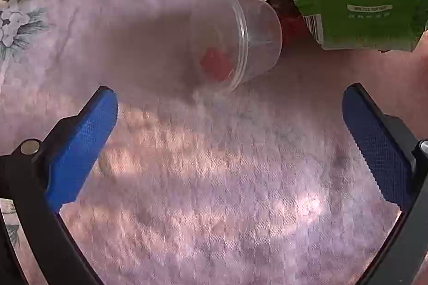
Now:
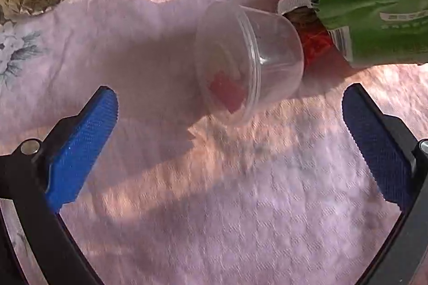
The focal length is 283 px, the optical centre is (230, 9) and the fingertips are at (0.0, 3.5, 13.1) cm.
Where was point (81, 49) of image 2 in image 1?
[86, 25]
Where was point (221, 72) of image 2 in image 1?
[212, 49]
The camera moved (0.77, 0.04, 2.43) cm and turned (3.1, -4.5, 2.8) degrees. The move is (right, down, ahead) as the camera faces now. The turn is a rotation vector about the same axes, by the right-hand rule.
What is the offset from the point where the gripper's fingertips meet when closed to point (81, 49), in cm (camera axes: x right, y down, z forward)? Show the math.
Match in image 1: (86, 25)
Lens distortion: large, but it has little effect on this depth
Corrected for the turn = (86, 25) rotated by (-3.1, 4.5, -2.8) degrees = (114, 46)
Shift in x = 114 − 81 = 33 px
Pixels from centre = 114 − 230 = -116 px
Depth = (focal length × move right − pixels from centre × move ahead) ÷ shift = (283 × 0.77 − (-116) × 2.43) ÷ 33 = (217.91 − (-281.88)) ÷ 33 = 499.79 ÷ 33 = 15.1 cm
Right of the camera ≈ -8.8 cm
Down from the camera ≈ 2.4 cm
Offset = (right, down, depth) − fingertips = (-8.8, 2.4, 15.1) − (0.0, 3.5, 13.1) = (-8.8, -1.1, 2.0) cm
Would closing now pinch that exact spot? no
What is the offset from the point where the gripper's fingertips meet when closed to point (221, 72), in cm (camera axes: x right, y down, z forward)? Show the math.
Match in image 1: (212, 49)
Lens distortion: small
Corrected for the turn = (212, 49) rotated by (-3.1, 4.5, -2.8) degrees = (237, 65)
Shift in x = 237 − 221 = 16 px
Pixels from centre = 237 − 230 = 7 px
Depth = (focal length × move right − pixels from centre × move ahead) ÷ shift = (283 × 0.77 − 7 × 2.43) ÷ 16 = (217.91 − 17.01) ÷ 16 = 200.9 ÷ 16 = 12.6 cm
Right of the camera = (x − centre x) × depth ÷ focal length = (221 − 230) × 12.6 ÷ 283 = -0.4 cm
Down from the camera = (y − centre y) × depth ÷ focal length = (72 − 9) × 12.6 ÷ 283 = 2.8 cm
Offset = (right, down, depth) − fingertips = (-0.4, 2.8, 12.6) − (0.0, 3.5, 13.1) = (-0.4, -0.7, -0.5) cm
Would closing now pinch that exact spot? yes
